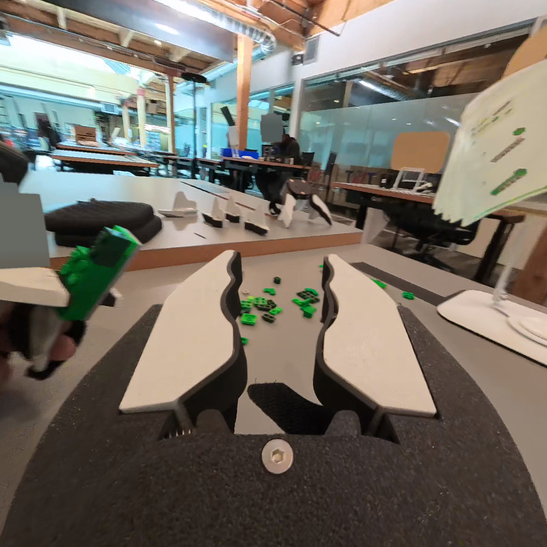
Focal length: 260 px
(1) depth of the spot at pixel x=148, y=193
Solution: 92.2 centimeters
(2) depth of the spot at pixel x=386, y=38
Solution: 379.4 centimeters
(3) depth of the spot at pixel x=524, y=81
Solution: 31.7 centimeters
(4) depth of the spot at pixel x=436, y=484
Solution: 4.5 centimeters
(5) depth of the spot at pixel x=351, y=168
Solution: 477.2 centimeters
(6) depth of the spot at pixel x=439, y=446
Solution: 5.3 centimeters
